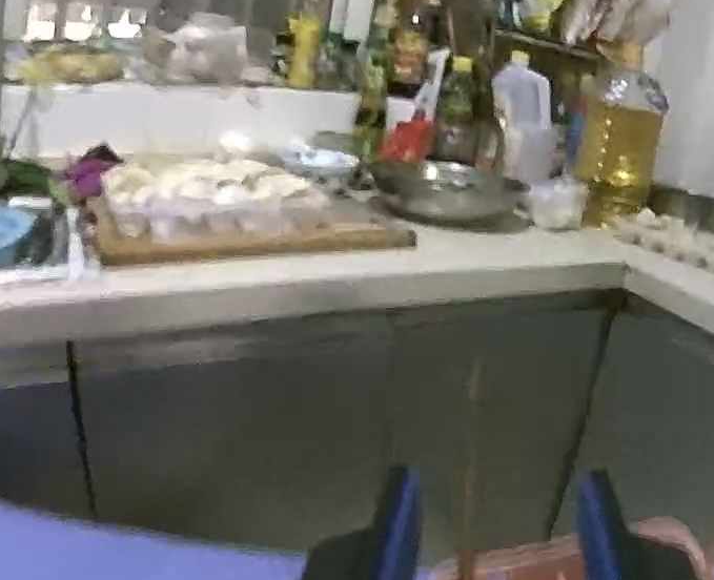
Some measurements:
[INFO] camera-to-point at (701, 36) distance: 114.5 cm
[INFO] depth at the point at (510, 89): 112.4 cm
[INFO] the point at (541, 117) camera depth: 111.5 cm
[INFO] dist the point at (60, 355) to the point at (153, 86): 60.6 cm
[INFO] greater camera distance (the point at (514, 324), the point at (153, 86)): The point at (153, 86)
